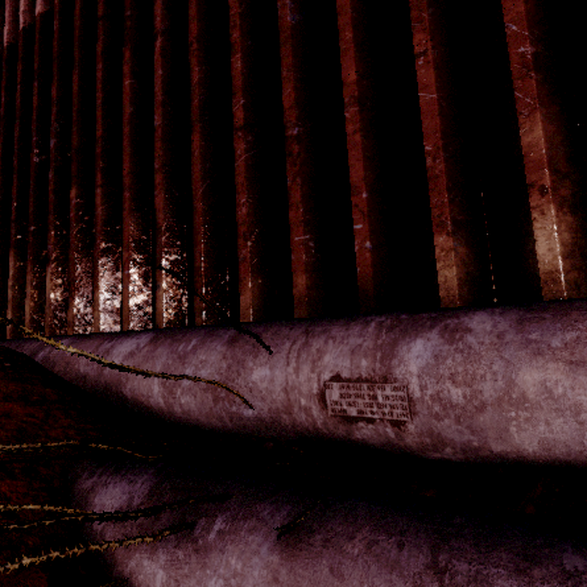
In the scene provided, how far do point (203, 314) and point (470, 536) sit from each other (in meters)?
2.58

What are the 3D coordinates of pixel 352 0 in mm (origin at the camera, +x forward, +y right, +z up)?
(2826, 411, 2040)

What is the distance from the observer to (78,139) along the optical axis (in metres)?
4.76

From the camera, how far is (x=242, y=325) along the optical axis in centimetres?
258

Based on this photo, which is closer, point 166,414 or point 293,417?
point 293,417

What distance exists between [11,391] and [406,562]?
2833 mm

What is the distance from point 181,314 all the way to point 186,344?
120 centimetres

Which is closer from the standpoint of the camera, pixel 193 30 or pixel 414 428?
pixel 414 428

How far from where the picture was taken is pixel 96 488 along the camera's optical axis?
2.10 metres

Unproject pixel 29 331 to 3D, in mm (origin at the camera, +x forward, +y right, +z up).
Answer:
(1527, -960, -136)

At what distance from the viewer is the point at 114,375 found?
291 centimetres

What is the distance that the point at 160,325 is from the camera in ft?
12.4

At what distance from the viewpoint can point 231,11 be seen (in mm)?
3452

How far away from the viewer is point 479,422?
1.64 m

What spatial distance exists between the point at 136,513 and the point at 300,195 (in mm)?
2214

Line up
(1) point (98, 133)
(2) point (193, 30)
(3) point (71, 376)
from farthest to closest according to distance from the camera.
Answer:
(1) point (98, 133) > (2) point (193, 30) > (3) point (71, 376)

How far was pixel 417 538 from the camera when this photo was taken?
1331 millimetres

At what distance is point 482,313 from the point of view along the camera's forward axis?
1.80 m

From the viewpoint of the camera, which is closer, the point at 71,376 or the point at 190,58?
the point at 71,376

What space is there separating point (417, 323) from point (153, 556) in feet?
4.74

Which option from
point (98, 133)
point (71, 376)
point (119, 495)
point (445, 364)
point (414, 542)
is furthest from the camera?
point (98, 133)

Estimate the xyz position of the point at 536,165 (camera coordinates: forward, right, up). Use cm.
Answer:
(217, 126, 67)

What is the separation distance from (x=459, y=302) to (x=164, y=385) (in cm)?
181
